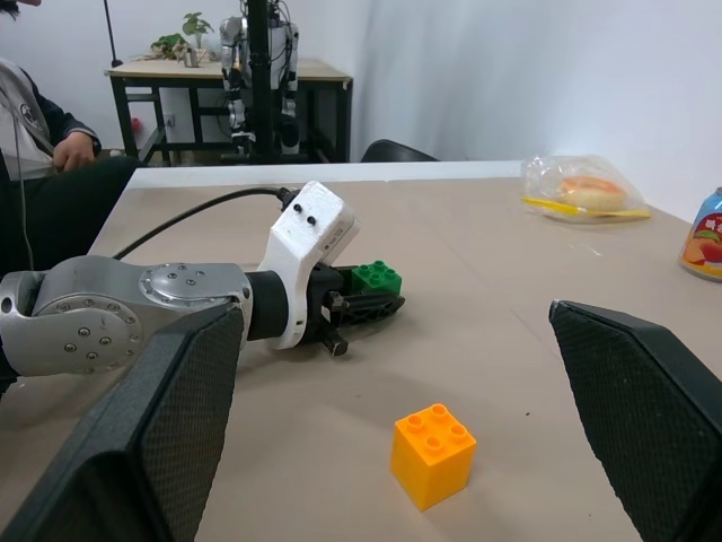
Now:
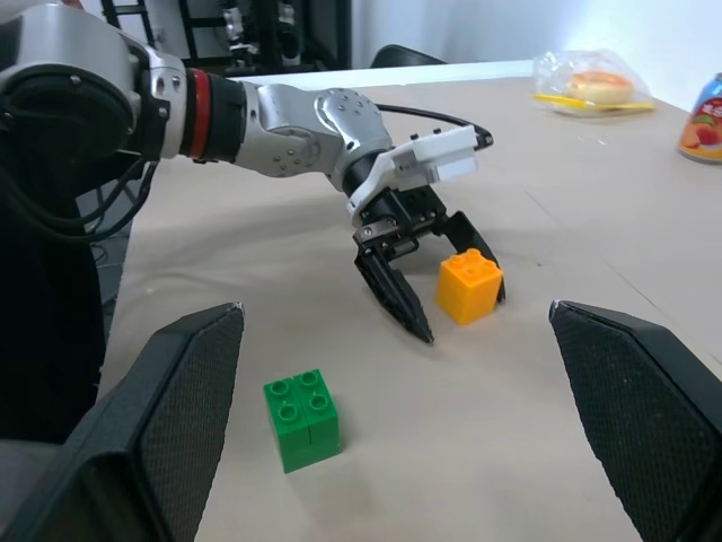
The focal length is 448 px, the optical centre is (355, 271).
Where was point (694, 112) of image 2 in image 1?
[695, 225]
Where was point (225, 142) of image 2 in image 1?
moved
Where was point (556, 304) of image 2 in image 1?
on the gripper
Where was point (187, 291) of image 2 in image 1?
hidden
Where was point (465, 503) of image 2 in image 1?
out of view
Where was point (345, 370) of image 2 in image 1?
out of view
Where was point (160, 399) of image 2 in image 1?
on the gripper
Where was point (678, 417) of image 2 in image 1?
on the gripper
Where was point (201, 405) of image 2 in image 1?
on the gripper
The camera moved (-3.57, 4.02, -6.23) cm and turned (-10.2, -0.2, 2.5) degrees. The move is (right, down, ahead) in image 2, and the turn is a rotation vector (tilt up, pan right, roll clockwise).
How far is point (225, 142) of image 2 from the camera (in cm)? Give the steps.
In image 1: it moved, so can't triangulate
Depth by eye: about 29.7 cm
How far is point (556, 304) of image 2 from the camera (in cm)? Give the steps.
In image 1: it moves with the camera, so can't triangulate
Depth by eye: about 9.6 cm
